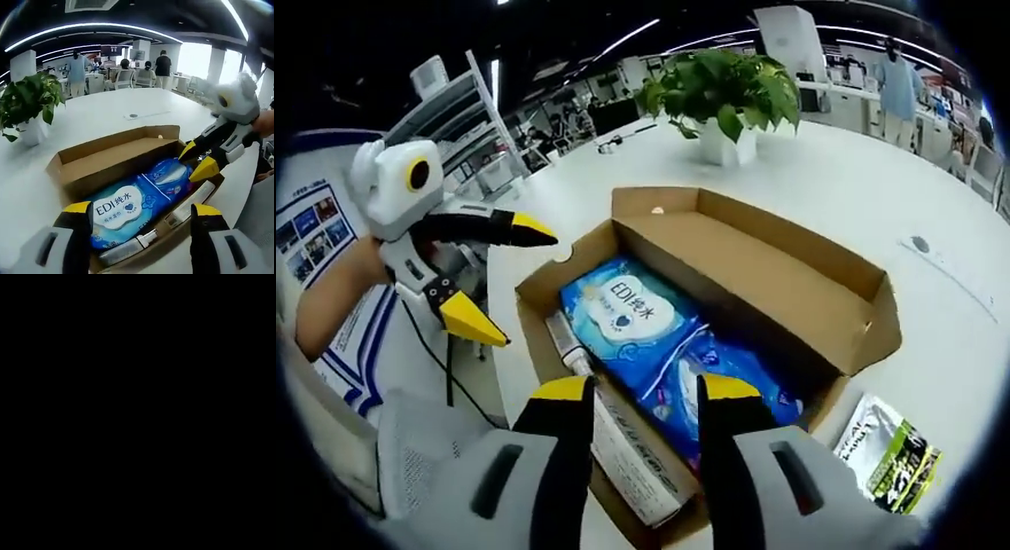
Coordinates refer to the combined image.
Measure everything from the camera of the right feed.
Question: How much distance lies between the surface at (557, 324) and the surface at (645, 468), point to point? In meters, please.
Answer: about 0.207 m

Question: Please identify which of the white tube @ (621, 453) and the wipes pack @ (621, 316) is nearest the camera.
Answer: the white tube

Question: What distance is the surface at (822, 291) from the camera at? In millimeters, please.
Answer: about 184 mm

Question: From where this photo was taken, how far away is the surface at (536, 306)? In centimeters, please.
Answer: about 28.7 cm

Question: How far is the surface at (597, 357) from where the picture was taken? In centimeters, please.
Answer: about 22.3 cm

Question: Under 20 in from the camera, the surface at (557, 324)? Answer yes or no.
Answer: yes

